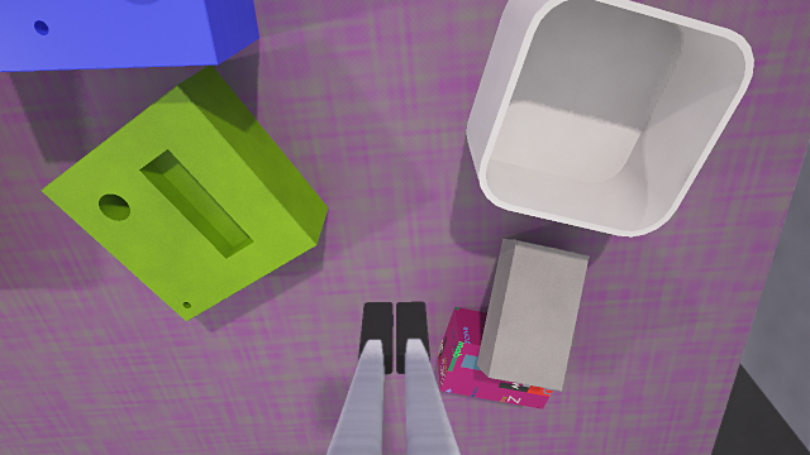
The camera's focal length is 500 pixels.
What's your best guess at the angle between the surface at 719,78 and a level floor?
90°
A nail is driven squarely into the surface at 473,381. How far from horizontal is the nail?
90°
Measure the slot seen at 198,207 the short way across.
1.9 cm
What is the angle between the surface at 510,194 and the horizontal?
90°
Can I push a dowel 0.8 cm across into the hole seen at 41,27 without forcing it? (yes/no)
no
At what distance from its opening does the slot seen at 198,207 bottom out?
1.1 cm
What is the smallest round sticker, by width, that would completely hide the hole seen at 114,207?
1.5 cm
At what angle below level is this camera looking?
60°
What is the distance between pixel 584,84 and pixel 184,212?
20.6 cm
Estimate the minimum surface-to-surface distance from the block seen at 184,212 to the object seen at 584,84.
8.6 cm
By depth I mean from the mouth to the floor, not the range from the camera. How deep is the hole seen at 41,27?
0.4 cm
